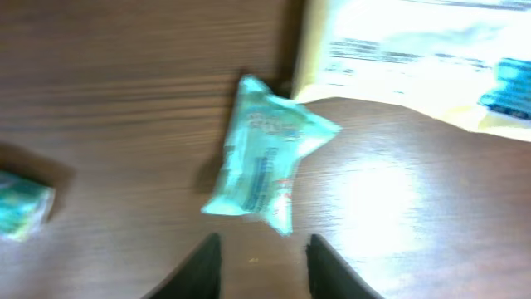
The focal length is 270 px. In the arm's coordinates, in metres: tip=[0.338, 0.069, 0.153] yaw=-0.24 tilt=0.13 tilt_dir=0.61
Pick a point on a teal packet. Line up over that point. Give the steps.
Teal packet: pixel (262, 115)
Spot straight below the gripper: (250, 138)
Gap right in the picture ≈ 0.010 m
Gap up in the picture ≈ 0.018 m
Picture right, in the arm's axes = (cos(yaw), sin(yaw)) = (cos(-0.24), sin(-0.24)) = (0.971, -0.238)
Picture up, in the arm's axes = (-sin(yaw), cos(yaw)) = (0.238, 0.971)
Move = gap right × picture right + gap up × picture up = 0.010 × (0.971, -0.238) + 0.018 × (0.238, 0.971) = (0.014, 0.015) m
Target = tip + move = (0.338, 0.069) + (0.014, 0.015) = (0.352, 0.084) m
Distance to move = √(0.014² + 0.015²) = 0.021 m
Lined up already (within 0.02 m)? 0.021 ≥ 0.02, so no
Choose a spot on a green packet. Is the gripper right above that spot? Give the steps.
Green packet: pixel (26, 198)
Spot straight below the gripper: (250, 138)
Gap right in the picture ≈ -0.195 m
Gap up in the picture ≈ -0.055 m
Picture right, in the arm's axes = (cos(yaw), sin(yaw)) = (cos(-0.24), sin(-0.24)) = (0.971, -0.238)
Picture up, in the arm's axes = (-sin(yaw), cos(yaw)) = (0.238, 0.971)
Move = gap right × picture right + gap up × picture up = -0.195 × (0.971, -0.238) + (-0.055) × (0.238, 0.971) = (-0.202, -0.007) m
Target = tip + move = (0.338, 0.069) + (-0.202, -0.007) = (0.136, 0.062) m
Distance to move = √((-0.202)² + (-0.007)²) = 0.202 m
Lined up (within 0.02 m)? 0.202 ≥ 0.02, so no
